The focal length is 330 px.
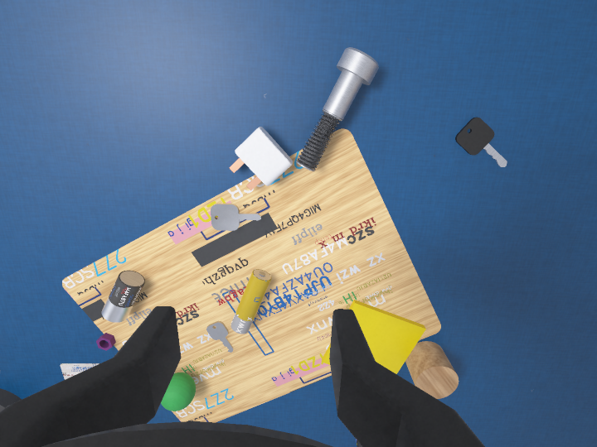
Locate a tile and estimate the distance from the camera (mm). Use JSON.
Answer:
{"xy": [385, 335], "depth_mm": 361}

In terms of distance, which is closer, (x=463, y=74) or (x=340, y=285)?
(x=463, y=74)

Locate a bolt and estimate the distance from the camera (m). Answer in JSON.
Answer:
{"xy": [338, 103], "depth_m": 0.264}

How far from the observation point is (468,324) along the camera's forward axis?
36.3 centimetres

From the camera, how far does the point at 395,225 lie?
0.325 metres

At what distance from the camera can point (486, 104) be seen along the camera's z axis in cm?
28.6

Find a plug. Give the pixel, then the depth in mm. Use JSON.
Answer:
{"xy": [262, 158], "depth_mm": 281}

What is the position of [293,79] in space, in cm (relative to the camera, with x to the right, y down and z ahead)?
(-0.5, -12.5, 28.2)

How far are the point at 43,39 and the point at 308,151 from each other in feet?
0.793

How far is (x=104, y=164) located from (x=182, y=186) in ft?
0.248

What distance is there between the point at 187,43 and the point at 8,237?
0.271 meters

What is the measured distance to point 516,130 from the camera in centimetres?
29.3

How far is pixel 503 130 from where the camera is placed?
0.963 ft

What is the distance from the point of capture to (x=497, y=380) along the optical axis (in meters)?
0.389

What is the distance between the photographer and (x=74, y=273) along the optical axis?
1.141 ft

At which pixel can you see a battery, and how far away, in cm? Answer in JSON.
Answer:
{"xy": [250, 300], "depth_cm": 33.2}

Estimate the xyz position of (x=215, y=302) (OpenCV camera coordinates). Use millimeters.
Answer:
(-91, 87, 357)

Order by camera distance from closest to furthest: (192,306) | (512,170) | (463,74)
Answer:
(463,74) < (512,170) < (192,306)

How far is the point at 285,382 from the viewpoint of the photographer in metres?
0.394

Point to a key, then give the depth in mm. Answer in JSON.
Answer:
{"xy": [229, 217], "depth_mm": 320}

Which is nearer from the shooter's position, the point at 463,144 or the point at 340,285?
the point at 463,144

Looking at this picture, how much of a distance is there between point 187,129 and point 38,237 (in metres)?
0.197
